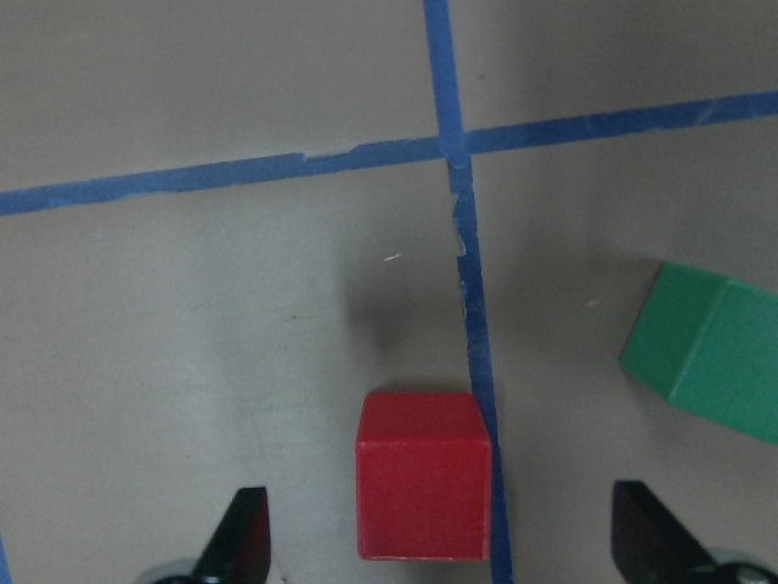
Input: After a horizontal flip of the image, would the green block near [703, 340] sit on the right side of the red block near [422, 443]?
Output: no
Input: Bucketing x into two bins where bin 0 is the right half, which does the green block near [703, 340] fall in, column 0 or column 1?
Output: column 0
